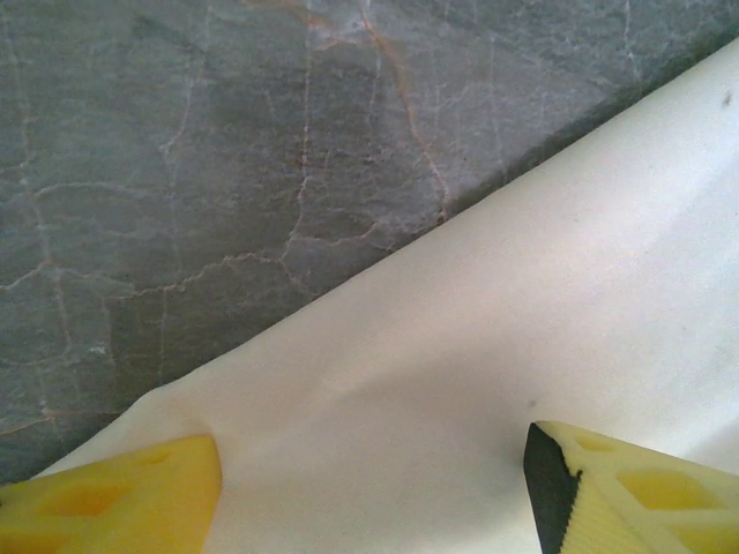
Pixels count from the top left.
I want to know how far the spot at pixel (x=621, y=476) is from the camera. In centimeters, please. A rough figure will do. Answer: 7cm
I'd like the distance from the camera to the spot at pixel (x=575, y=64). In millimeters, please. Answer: 81mm
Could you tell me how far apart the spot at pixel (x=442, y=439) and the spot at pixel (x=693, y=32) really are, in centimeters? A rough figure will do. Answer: 9cm
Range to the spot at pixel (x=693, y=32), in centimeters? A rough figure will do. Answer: 8cm
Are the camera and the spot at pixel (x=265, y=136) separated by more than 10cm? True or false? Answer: False
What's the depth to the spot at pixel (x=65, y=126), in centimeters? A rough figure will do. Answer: 7cm
